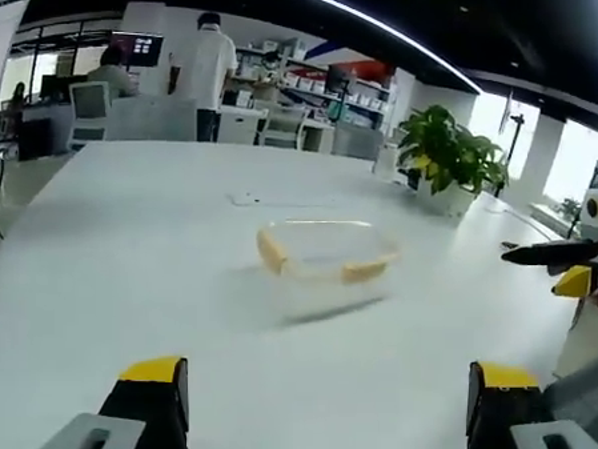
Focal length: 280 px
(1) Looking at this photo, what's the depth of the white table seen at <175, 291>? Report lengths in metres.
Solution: ~0.31 metres
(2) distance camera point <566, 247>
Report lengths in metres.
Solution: ~0.24 metres
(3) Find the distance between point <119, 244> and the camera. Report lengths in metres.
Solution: ~0.36 metres
